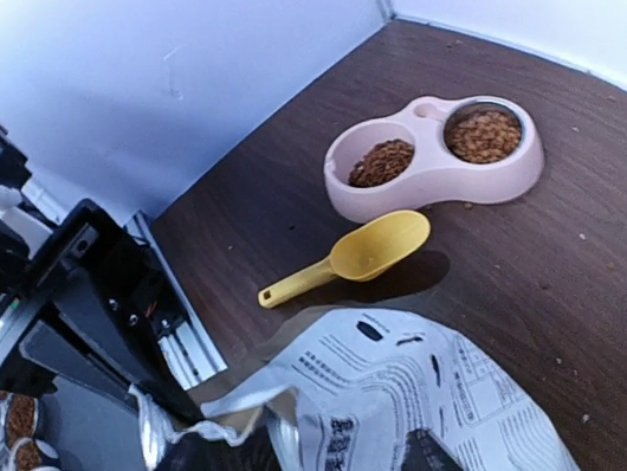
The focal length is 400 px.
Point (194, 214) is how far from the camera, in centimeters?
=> 69.3
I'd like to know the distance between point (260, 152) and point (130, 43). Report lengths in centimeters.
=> 31.0
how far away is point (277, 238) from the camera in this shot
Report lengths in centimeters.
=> 58.4
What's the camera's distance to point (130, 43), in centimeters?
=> 58.8
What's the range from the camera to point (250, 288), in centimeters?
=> 55.3
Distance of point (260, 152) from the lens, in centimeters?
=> 71.5
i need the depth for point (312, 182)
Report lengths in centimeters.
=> 61.9
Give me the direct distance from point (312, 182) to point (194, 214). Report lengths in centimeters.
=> 22.7
